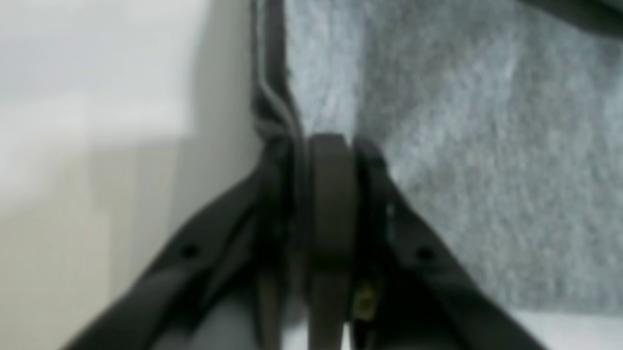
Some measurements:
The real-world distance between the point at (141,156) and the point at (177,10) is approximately 42 millimetres.
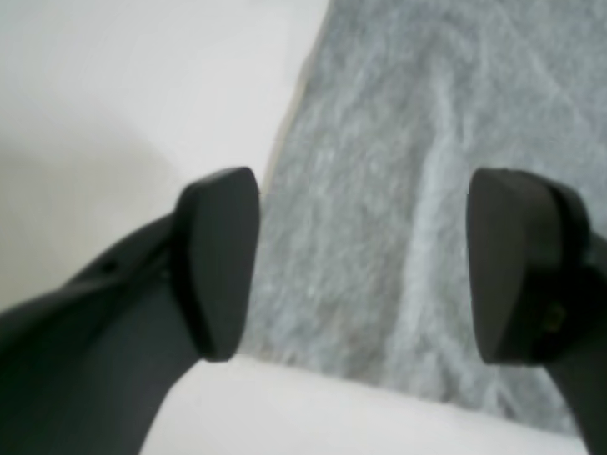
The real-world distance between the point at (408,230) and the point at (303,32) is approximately 136 millimetres.
